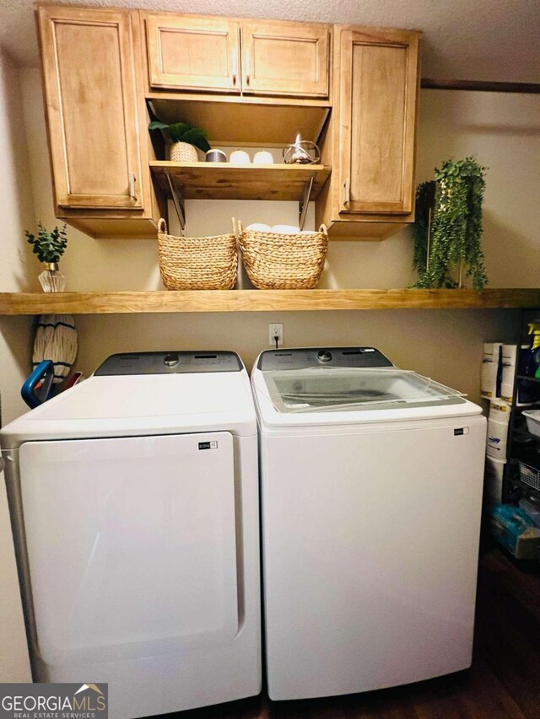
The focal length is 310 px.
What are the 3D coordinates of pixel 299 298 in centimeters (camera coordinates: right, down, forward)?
(13, -28, 141)

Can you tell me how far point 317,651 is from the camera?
101 cm

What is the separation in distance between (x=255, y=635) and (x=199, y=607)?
0.72 feet

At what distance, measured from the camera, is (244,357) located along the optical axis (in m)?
1.80

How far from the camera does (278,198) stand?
1706 mm

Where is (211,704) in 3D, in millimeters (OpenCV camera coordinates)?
(-191, 1123, 1009)

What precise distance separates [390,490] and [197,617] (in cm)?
71

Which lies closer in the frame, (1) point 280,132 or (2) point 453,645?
(2) point 453,645

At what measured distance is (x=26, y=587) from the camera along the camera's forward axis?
0.90m

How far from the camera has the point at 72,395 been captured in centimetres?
115

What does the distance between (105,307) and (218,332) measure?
0.60 meters

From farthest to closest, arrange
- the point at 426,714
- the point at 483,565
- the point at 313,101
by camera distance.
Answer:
the point at 483,565, the point at 313,101, the point at 426,714

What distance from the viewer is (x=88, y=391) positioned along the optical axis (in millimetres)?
1188

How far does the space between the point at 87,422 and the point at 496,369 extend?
1.99 metres

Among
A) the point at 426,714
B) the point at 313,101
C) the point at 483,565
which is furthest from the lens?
the point at 483,565

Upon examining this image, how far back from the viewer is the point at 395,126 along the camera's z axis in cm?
136

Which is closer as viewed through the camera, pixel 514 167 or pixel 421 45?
pixel 421 45

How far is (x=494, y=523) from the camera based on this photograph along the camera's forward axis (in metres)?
1.73

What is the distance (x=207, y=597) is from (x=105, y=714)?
1.62 feet

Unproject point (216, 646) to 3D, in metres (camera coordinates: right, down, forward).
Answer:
(-0.17, 0.91, 0.98)

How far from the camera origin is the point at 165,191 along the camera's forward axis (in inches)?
62.4

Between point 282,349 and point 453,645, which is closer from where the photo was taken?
point 453,645

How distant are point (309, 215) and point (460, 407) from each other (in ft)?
4.16
